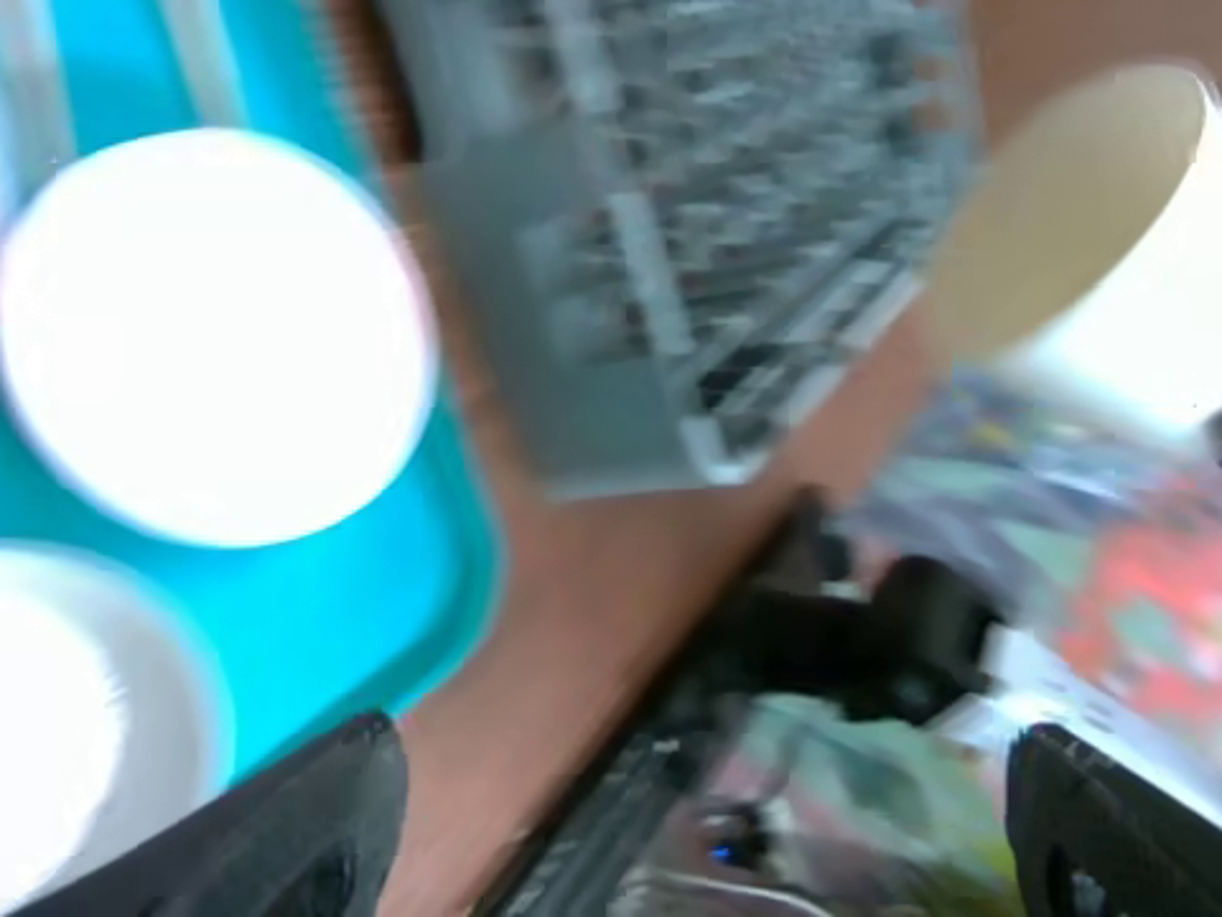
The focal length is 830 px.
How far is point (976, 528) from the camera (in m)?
1.083
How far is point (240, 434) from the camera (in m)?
0.276
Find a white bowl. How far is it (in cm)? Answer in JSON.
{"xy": [217, 327], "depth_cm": 27.0}
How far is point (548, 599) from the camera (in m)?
0.410
